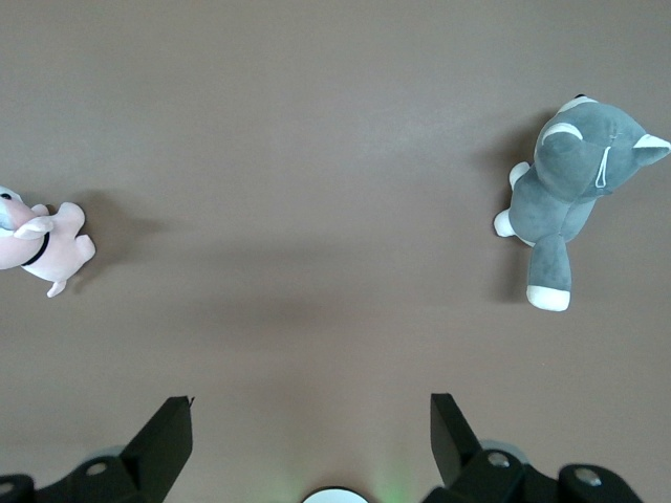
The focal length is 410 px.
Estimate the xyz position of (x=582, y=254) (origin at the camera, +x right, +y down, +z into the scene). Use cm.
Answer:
(37.7, 0.1, 62.1)

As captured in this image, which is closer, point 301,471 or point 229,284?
point 229,284

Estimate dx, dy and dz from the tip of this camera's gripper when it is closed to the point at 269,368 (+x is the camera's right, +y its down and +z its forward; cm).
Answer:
(-10.3, 13.3, 51.5)

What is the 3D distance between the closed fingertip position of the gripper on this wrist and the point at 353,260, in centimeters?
48.0

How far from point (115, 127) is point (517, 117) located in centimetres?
60.4

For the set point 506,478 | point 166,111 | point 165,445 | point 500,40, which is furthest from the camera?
point 166,111

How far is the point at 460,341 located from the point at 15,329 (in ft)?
2.466

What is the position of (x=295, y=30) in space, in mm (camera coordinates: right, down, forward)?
(-62, -321, 582)

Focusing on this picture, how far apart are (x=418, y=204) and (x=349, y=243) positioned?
4.78 inches

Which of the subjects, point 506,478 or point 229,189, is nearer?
point 506,478

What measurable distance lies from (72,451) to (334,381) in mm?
497

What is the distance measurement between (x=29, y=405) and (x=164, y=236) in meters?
0.405

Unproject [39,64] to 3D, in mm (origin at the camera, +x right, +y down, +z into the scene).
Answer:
(-450, -285, 606)

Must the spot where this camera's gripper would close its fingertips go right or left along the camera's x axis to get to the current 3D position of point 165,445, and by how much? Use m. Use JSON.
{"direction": "left", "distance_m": 0.043}

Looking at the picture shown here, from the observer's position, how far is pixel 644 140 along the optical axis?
1.466ft

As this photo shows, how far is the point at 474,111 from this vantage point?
59.1cm

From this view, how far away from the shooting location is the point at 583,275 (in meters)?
0.627

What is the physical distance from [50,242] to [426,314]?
56.9cm

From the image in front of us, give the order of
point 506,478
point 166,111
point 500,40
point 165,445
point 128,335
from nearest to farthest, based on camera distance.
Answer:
point 506,478 < point 165,445 < point 500,40 < point 166,111 < point 128,335

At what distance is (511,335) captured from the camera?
651mm

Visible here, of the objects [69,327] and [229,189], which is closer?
[229,189]

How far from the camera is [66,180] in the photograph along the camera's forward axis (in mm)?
637

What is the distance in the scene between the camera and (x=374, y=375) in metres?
0.673

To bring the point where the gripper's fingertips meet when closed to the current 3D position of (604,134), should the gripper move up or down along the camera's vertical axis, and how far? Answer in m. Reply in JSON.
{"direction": "up", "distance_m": 0.192}

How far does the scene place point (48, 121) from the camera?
62.1 cm

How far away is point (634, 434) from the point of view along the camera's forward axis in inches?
26.42

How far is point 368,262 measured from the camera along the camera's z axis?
2.097 feet
